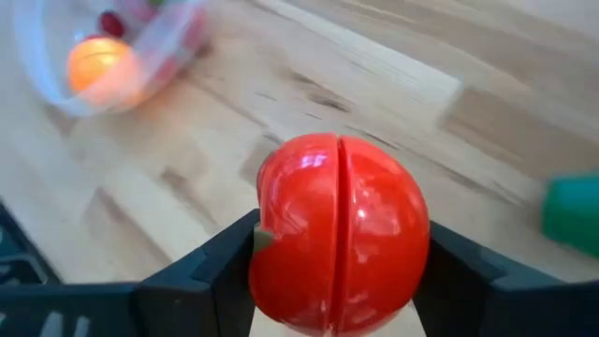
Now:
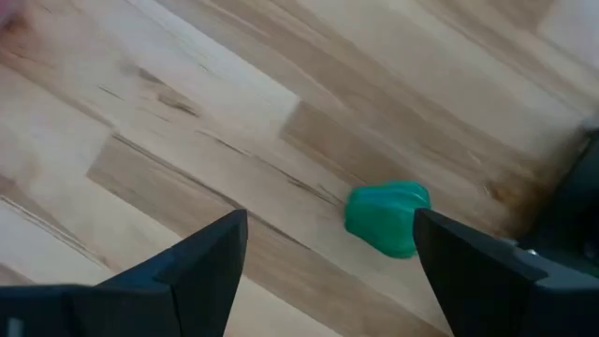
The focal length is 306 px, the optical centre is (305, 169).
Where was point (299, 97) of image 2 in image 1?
[464, 82]
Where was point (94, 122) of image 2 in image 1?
[252, 124]
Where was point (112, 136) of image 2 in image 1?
[263, 135]
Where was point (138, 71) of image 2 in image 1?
[293, 75]
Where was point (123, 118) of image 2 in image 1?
[276, 118]
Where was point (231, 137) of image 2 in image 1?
[382, 130]
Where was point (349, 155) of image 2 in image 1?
[536, 144]
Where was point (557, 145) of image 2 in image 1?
out of view
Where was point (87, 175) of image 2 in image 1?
[239, 171]
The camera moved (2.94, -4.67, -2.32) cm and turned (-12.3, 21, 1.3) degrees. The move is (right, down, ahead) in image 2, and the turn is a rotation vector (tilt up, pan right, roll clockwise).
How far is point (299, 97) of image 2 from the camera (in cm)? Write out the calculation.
Match in image 1: (464, 82)
Lens distortion: small
Without the rotation = (464, 82) rotated by (12.3, -21, -1.3) degrees = (344, 17)
Disparity in y = 17 - 97 = -80 px
Pixels from centre = 17 - 169 = -152 px
Depth = (focal length × move down - pixels from centre × move ahead) / disparity = (306 × (-4.67) - (-152) × (-2.32)) / (-80) = (-1429.02 - 352.64) / (-80) = -1781.66 / (-80) = 22.3 cm
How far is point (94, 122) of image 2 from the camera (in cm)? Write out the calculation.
Match in image 1: (252, 124)
Lens distortion: small
Without the rotation = (252, 124) rotated by (12.3, -21, -1.3) degrees = (112, 43)
Disparity in y = 43 - 122 = -79 px
Pixels from centre = 43 - 169 = -126 px
Depth = (focal length × move down - pixels from centre × move ahead) / disparity = (306 × (-4.67) - (-126) × (-2.32)) / (-79) = (-1429.02 - 292.32) / (-79) = -1721.34 / (-79) = 21.8 cm
